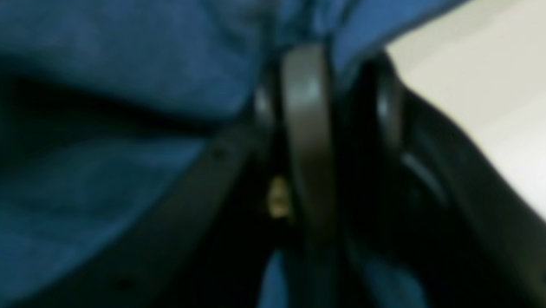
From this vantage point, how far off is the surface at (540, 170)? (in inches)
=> That's 3.8 in.
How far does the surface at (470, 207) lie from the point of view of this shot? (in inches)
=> The depth is 2.6 in.
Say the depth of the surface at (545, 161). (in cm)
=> 9.5 cm or so.
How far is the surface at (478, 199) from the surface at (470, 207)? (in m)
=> Just about 0.003 m.
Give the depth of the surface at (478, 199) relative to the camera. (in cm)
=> 6.9 cm.
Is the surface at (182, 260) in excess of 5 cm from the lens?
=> yes
